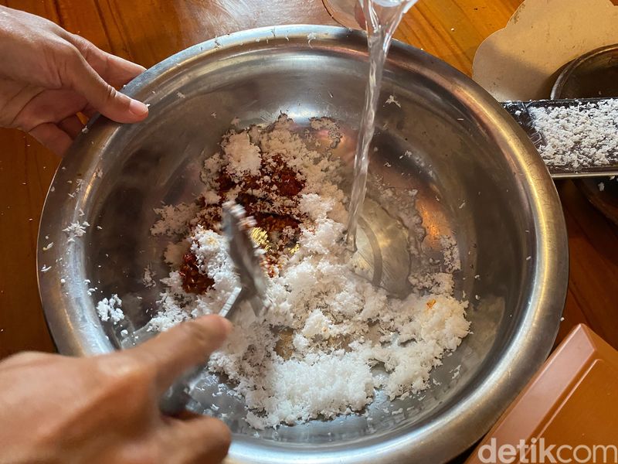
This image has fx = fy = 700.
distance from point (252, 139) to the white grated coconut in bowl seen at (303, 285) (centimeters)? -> 11.8 centimeters
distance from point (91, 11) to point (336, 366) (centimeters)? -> 34.4 centimeters
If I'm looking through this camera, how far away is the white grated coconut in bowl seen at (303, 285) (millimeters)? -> 465 millimeters
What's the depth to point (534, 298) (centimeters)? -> 39.2 centimeters
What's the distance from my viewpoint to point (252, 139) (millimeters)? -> 509 millimeters
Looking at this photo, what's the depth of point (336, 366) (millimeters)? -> 440 millimeters
